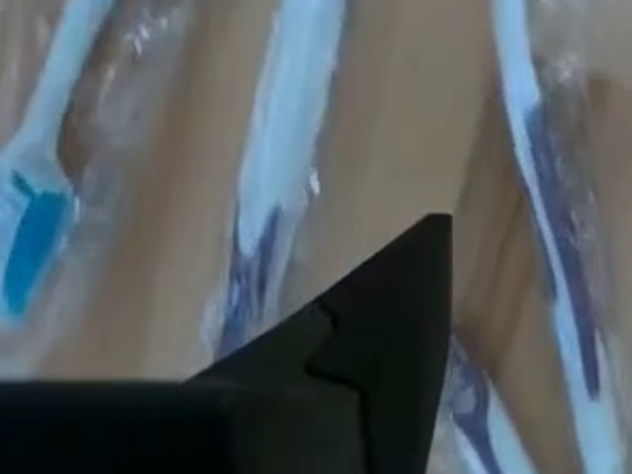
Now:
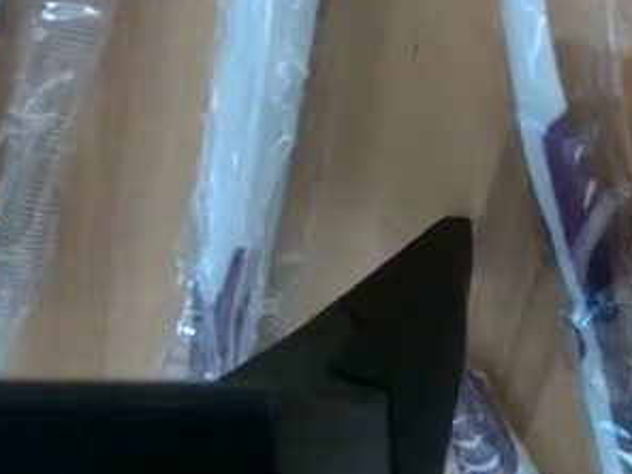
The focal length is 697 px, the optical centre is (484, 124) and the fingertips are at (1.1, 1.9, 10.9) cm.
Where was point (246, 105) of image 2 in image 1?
[289, 94]
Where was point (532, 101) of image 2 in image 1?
[517, 95]
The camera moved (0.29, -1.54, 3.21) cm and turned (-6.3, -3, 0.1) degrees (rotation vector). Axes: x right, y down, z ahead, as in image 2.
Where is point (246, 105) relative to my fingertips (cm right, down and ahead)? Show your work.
Same point in image 1: (289, 94)
Lens distortion: small
With the camera's turn undone = (289, 94) rotated by (6.3, 3, -0.1) degrees = (326, 18)
Disparity in y = 18 - 105 = -87 px
Pixels from centre = 18 - 124 = -106 px
Depth = (focal length · move down - pixels from centre · move ahead) / disparity = (697 · (-1.54) - (-106) · 3.21) / (-87) = (-1073.38 - (-340.26)) / (-87) = -733.12 / (-87) = 8.4 cm
Right of the camera = (x - centre x) · depth / focal length = (246 - 484) · 8.4 / 697 = -2.9 cm
Down from the camera = (y - centre y) · depth / focal length = (105 - 124) · 8.4 / 697 = -0.2 cm
Offset = (right, down, depth) - fingertips = (-2.9, -0.2, 8.4) - (1.1, 1.9, 10.9) = (-4.0, -2.1, -2.5) cm
Would the fingertips close on that exact spot? no
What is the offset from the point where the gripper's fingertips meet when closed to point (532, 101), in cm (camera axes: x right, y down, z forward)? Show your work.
Same point in image 1: (517, 95)
Lens distortion: small
With the camera's turn undone = (517, 95) rotated by (6.3, 3, -0.1) degrees = (554, 17)
Disparity in y = 17 - 101 = -84 px
Pixels from centre = 17 - 124 = -107 px
Depth = (focal length · move down - pixels from centre · move ahead) / disparity = (697 · (-1.54) - (-107) · 3.21) / (-84) = (-1073.38 - (-343.47)) / (-84) = -729.91 / (-84) = 8.7 cm
Right of the camera = (x - centre x) · depth / focal length = (532 - 484) · 8.7 / 697 = 0.6 cm
Down from the camera = (y - centre y) · depth / focal length = (101 - 124) · 8.7 / 697 = -0.3 cm
Offset = (right, down, depth) - fingertips = (0.6, -0.3, 8.7) - (1.1, 1.9, 10.9) = (-0.5, -2.2, -2.2) cm
Would the fingertips close on that exact spot? no
